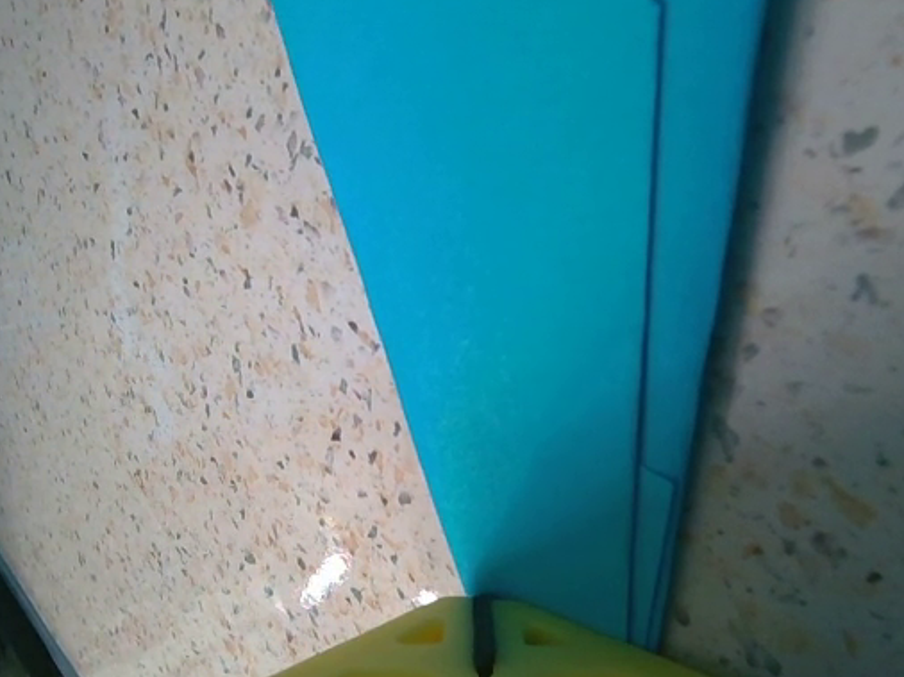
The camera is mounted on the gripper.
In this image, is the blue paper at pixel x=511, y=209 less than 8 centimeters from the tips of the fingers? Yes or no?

Yes

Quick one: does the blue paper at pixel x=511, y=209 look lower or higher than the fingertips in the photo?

Higher

